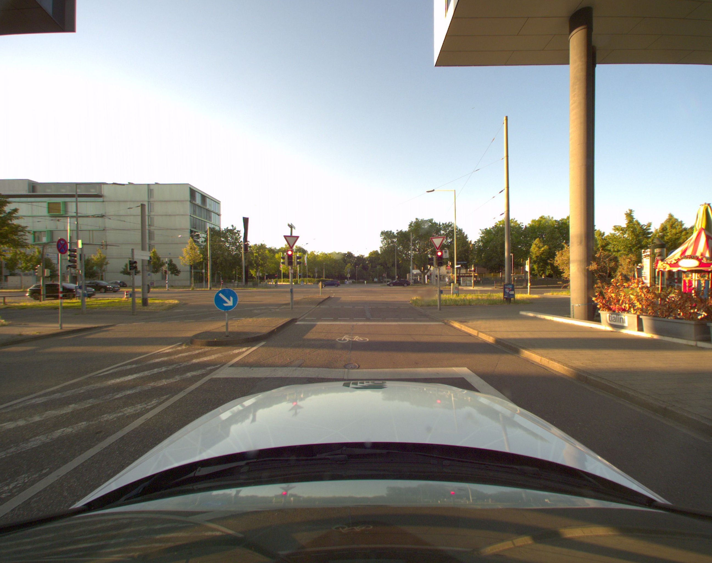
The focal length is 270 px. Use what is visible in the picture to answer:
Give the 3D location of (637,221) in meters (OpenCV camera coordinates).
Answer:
(23.09, -4.79, 22.21)

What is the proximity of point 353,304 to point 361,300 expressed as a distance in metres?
3.27

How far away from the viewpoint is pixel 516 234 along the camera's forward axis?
208 feet

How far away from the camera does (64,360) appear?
5.66 metres

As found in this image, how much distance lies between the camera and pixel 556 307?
13.8m

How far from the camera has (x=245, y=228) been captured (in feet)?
233

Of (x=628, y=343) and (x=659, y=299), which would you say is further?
(x=659, y=299)

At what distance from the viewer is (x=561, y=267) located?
10.5 metres

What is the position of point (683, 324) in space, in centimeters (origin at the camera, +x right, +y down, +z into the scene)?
(690, 94, 571)

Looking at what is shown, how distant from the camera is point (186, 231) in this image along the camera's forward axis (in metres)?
68.7

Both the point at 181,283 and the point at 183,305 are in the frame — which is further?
the point at 181,283

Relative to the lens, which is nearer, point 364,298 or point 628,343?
point 628,343

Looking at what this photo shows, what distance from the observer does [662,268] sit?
765 cm

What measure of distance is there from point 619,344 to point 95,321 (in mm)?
18957

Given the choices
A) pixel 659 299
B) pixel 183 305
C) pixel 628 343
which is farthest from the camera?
pixel 183 305

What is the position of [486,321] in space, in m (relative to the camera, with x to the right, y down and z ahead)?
(4.38, 1.44, 9.33)

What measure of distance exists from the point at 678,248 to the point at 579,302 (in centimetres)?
281

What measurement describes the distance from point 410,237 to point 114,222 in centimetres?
7558

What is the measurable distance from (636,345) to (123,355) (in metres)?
11.1

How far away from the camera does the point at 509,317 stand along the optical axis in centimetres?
1037

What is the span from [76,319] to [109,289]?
27.7 meters

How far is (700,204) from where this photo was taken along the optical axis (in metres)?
9.53

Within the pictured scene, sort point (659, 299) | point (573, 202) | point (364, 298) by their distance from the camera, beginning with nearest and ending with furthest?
1. point (659, 299)
2. point (573, 202)
3. point (364, 298)
